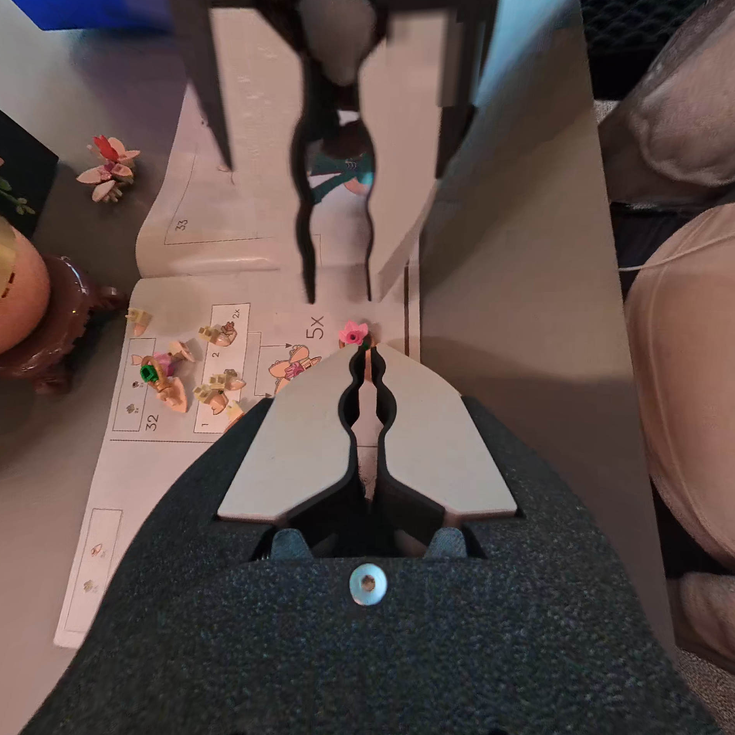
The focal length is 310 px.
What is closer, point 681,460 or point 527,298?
point 527,298

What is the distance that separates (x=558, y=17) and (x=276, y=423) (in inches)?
12.03

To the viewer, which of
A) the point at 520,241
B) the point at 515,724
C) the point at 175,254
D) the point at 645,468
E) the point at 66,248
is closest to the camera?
the point at 515,724

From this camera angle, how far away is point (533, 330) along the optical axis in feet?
0.507

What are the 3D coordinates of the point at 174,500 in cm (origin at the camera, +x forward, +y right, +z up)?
(6.7, -4.2, -2.9)

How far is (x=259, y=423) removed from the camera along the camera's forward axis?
0.286 ft

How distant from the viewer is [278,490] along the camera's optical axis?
0.069 m

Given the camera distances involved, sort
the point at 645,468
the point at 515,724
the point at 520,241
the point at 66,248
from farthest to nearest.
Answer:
the point at 66,248, the point at 520,241, the point at 645,468, the point at 515,724

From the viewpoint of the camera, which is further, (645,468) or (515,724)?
(645,468)

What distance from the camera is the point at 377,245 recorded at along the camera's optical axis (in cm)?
12.4

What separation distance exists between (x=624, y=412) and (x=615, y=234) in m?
0.209

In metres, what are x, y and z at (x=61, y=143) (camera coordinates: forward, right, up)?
(0.248, -0.242, 0.178)

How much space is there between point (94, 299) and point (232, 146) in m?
0.139

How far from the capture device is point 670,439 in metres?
0.184

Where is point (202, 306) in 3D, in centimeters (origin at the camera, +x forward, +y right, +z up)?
(18.8, -9.9, 3.7)

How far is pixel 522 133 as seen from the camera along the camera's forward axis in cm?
18.4

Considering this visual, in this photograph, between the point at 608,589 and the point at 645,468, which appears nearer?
the point at 608,589

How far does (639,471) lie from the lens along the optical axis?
13.2 centimetres

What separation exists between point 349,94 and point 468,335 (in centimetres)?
11.9

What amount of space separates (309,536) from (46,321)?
0.201 metres

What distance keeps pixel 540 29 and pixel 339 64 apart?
0.595 ft

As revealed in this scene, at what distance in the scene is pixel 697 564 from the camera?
0.194 meters

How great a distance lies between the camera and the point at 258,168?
4.36 inches
